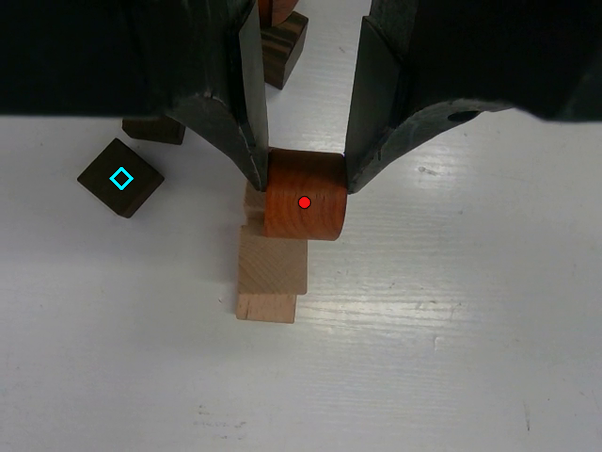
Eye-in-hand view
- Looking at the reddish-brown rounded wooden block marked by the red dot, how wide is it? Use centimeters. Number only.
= 3.1
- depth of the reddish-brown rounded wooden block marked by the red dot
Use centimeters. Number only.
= 14.1
